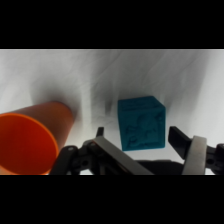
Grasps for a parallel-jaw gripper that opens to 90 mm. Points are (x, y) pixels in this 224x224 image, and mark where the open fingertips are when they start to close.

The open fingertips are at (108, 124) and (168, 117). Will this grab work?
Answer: Yes

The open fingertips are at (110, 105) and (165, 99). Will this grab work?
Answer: Yes

